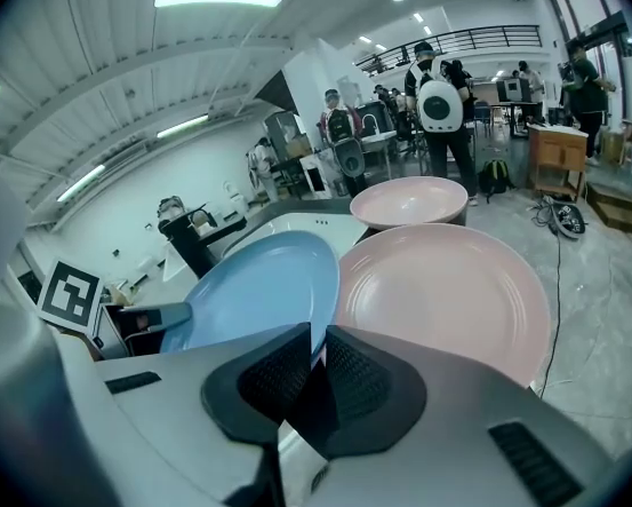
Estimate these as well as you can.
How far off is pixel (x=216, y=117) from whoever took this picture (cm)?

335.6

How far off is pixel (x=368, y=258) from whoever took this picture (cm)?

24.7

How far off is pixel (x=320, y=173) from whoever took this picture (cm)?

262.4

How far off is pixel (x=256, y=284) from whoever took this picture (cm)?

22.7

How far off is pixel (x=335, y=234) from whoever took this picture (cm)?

51.1

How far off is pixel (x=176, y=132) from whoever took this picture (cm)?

286.3

